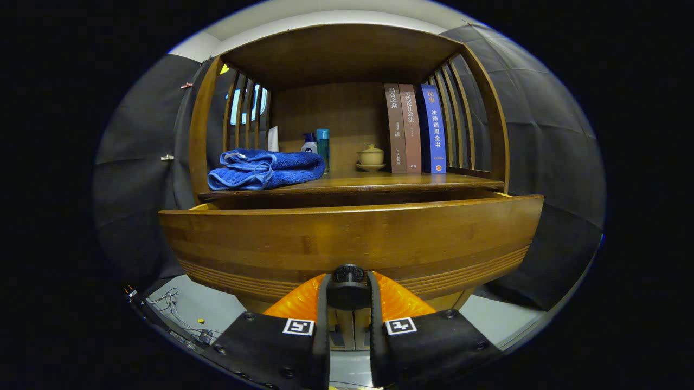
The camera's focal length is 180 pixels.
Q1. Need the closer of the countertop seen at <379, 183> and the lidded cup seen at <371, 156> to the camera.
A1. Going with the countertop.

Q2. Need the closer of the spot at pixel <354, 216> and the spot at pixel <286, 313> to the camera.
A2. Going with the spot at pixel <286, 313>.

Q3. Need the closer of the spot at pixel <391, 208> and the spot at pixel <461, 194> to the camera.
A3. Going with the spot at pixel <391, 208>.

